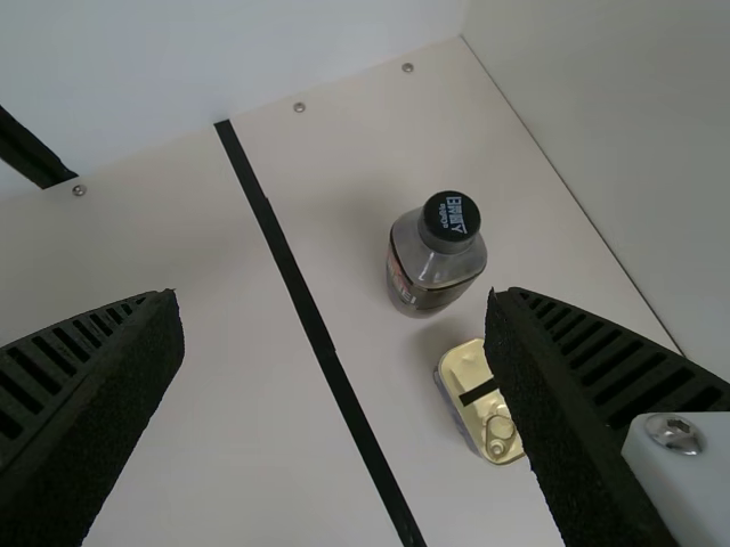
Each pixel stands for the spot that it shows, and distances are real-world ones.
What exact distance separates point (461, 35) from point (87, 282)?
51.4cm

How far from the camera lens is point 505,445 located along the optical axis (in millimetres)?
358

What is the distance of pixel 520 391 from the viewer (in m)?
0.093

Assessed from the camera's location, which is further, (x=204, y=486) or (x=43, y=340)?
(x=204, y=486)

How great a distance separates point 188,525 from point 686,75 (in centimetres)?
52.4

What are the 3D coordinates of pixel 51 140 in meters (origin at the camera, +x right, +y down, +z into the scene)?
(-0.306, -0.129, 0.432)

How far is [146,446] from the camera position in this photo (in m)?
0.395

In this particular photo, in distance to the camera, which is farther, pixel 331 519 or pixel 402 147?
pixel 402 147

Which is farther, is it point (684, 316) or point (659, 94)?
point (684, 316)

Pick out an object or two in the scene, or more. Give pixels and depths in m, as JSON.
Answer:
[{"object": "black cap", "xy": [452, 217], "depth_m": 0.292}]

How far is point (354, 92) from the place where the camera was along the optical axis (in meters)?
0.525

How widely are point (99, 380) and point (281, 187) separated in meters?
0.421

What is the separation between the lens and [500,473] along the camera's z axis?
393 millimetres

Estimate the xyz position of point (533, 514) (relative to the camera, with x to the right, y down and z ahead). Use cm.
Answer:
(14.4, 20.8, 38.3)

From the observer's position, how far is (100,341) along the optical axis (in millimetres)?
90

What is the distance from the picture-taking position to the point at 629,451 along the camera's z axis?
0.204 feet

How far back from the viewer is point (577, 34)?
392 millimetres

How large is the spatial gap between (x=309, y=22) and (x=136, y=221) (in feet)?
0.889
